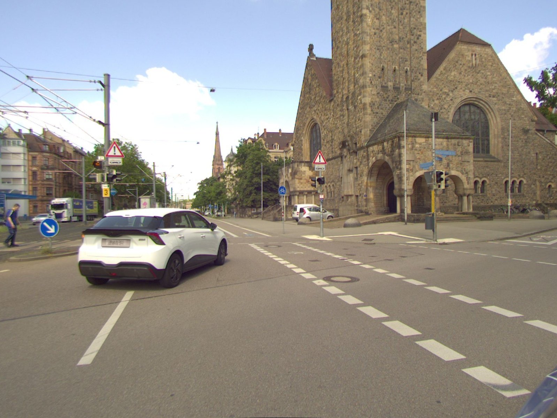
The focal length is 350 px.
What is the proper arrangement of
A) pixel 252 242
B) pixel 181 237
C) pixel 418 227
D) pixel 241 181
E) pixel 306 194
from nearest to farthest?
pixel 181 237 → pixel 252 242 → pixel 418 227 → pixel 306 194 → pixel 241 181

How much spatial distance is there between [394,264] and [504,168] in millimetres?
37139

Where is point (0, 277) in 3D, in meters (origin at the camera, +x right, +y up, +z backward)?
(-6.22, -1.46, -7.79)

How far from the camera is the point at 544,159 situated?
41171mm

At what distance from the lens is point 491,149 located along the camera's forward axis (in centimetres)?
3870

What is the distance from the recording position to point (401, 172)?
88.0 feet

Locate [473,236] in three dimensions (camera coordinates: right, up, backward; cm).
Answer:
(939, -127, -1655)

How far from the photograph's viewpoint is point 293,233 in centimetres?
2094

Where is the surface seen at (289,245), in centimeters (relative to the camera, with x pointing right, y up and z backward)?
(45, -146, -1458)

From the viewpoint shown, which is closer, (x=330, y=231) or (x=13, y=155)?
(x=330, y=231)

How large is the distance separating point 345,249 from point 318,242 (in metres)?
2.87

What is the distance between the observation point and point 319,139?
44.7 metres

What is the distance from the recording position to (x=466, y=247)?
13.0 meters

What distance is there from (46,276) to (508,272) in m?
10.4

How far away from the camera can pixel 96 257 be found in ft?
20.1

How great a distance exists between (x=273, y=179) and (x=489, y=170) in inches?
1192

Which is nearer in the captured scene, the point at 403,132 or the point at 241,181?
the point at 403,132

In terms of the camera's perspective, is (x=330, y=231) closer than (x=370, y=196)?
Yes

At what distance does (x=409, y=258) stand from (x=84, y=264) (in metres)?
8.28

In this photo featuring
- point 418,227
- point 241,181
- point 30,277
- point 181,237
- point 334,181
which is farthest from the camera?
point 241,181

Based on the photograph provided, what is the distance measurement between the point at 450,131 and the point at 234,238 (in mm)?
20427

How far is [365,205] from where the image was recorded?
106ft

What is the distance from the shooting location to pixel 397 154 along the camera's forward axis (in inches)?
1072
